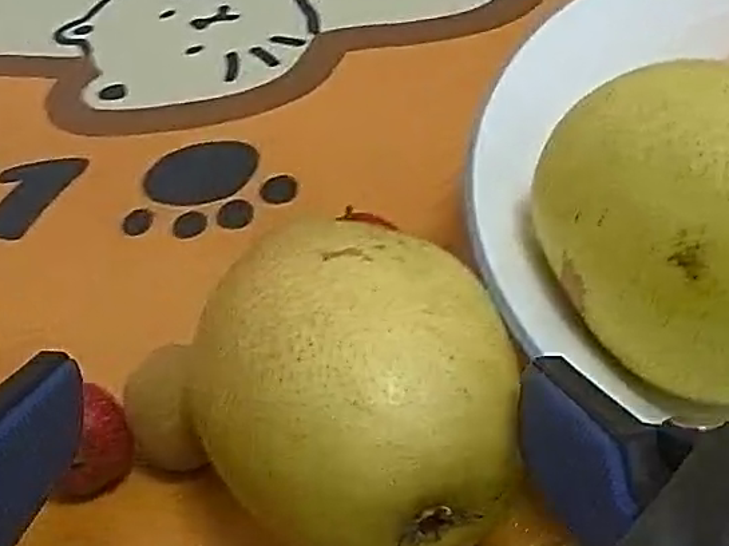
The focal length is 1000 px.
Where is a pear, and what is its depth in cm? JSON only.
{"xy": [355, 388], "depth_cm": 13.8}
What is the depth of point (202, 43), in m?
0.375
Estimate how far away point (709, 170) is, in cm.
16.2
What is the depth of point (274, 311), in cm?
14.8
